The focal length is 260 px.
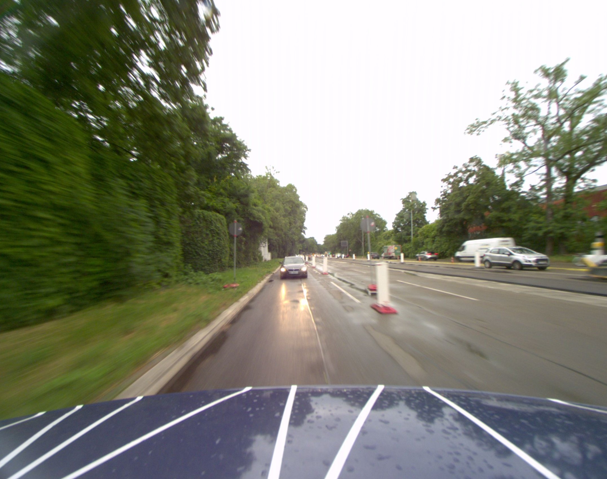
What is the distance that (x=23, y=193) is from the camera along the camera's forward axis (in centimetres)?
433

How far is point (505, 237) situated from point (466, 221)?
12927mm

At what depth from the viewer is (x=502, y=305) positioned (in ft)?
24.9

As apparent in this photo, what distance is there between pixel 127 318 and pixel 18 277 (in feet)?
5.80

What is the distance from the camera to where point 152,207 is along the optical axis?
337 inches

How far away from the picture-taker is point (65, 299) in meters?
5.01

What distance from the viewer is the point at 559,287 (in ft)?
33.6

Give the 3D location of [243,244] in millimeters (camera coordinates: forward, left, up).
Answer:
(22221, 5295, -518)

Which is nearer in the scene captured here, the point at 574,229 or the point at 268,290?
the point at 268,290

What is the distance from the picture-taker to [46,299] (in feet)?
14.9

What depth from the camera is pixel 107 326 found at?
4530 millimetres

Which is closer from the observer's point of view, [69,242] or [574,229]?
[69,242]

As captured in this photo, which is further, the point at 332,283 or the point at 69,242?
the point at 332,283

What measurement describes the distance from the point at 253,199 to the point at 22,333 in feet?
62.9

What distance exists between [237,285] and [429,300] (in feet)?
25.8

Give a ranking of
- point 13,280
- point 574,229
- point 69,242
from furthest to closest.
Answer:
1. point 574,229
2. point 69,242
3. point 13,280

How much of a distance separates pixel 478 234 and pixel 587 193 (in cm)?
1089

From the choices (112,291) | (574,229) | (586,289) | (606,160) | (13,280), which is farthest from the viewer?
(606,160)

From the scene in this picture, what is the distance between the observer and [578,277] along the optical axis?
13.2 meters

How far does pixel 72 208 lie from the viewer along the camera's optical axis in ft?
16.9

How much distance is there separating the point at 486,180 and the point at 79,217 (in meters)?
34.0

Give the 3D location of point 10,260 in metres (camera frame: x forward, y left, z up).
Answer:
(4.01, 4.80, -0.34)

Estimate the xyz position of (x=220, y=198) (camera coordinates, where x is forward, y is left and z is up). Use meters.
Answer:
(21.58, 7.01, 3.36)
